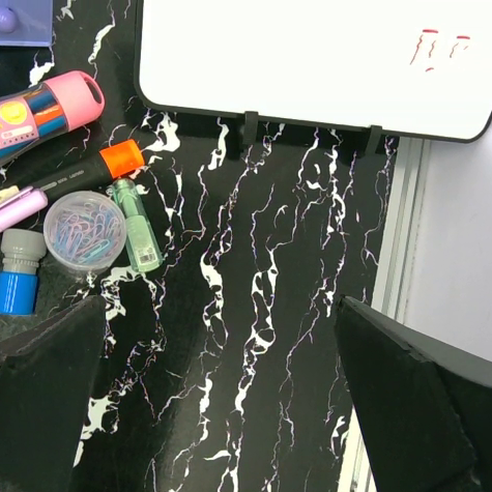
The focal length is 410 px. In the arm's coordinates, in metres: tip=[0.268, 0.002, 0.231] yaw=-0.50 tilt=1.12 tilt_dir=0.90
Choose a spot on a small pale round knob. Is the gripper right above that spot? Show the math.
Small pale round knob: pixel (4, 20)
Going straight down, the gripper lands at: (139, 328)
Offset right in the picture ≈ -0.122 m
Offset up in the picture ≈ 0.238 m
Picture right, in the arm's axes = (cos(yaw), sin(yaw)) = (cos(-0.50), sin(-0.50)) = (0.878, -0.479)
Picture up, in the arm's axes = (-sin(yaw), cos(yaw)) = (0.479, 0.878)
Move = offset right × picture right + offset up × picture up = -0.122 × (0.878, -0.479) + 0.238 × (0.479, 0.878) = (0.007, 0.267) m
New position = tip + move = (0.268, 0.002) + (0.007, 0.267) = (0.275, 0.269) m
Length of the move = √(0.007² + 0.267²) = 0.267 m
Lined up (within 0.02 m)? 0.267 ≥ 0.02, so no
